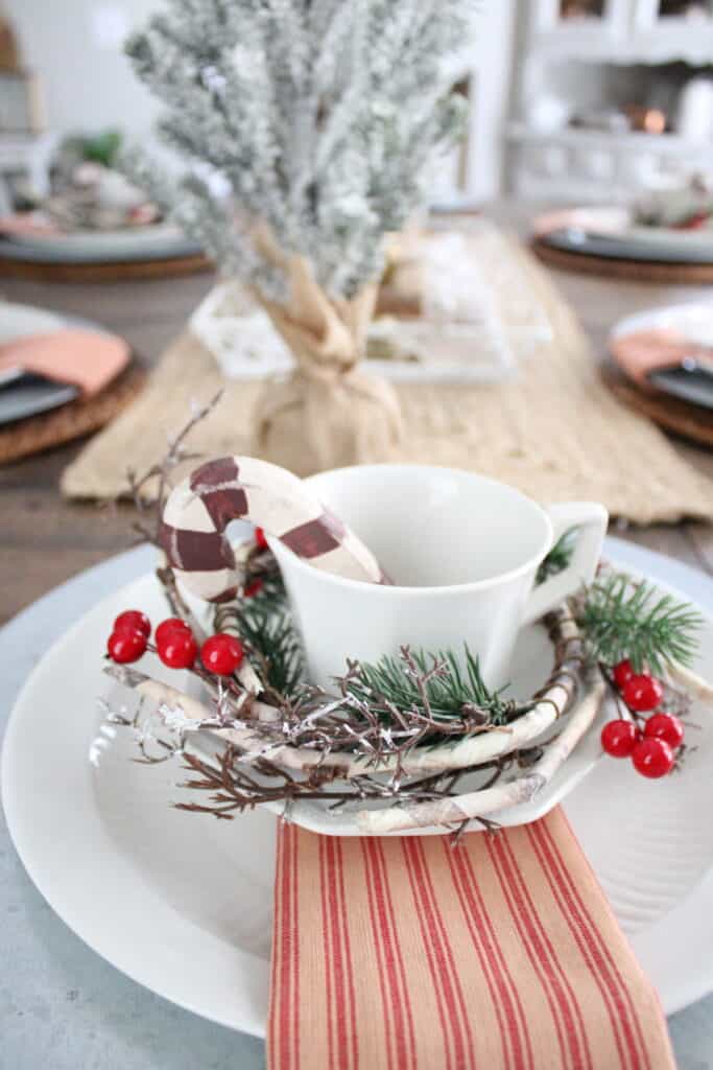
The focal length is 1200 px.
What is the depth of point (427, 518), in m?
0.433
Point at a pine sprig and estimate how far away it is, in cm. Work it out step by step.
Location: (430, 687)
Edges: (347, 678), (514, 704)
Apparent size = √((514 - 347)² + (704 - 678)²) = 169 px
Physical size ≈ 5.2 cm
Distance = focal length × physical size / apparent size = 1200 × 5.2 / 169 = 36.9 cm
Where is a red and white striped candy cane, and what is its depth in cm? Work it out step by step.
Location: (264, 510)
Edges: (164, 515), (373, 555)
Apparent size = √((373 - 164)² + (555 - 515)²) = 213 px
Physical size ≈ 6.6 cm
Distance = focal length × physical size / apparent size = 1200 × 6.6 / 213 = 37.2 cm
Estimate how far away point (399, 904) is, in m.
0.330
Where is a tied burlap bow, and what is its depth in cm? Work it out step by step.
Location: (325, 384)
Edges: (302, 257), (331, 466)
Apparent size = √((331 - 302)² + (466 - 257)²) = 211 px
Physical size ≈ 10.8 cm
Distance = focal length × physical size / apparent size = 1200 × 10.8 / 211 = 61.4 cm
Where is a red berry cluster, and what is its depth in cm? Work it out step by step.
Location: (172, 644)
Edges: (112, 632), (241, 658)
Apparent size = √((241 - 112)² + (658 - 632)²) = 132 px
Physical size ≈ 4.3 cm
Distance = focal length × physical size / apparent size = 1200 × 4.3 / 132 = 39.1 cm
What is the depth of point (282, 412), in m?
0.613
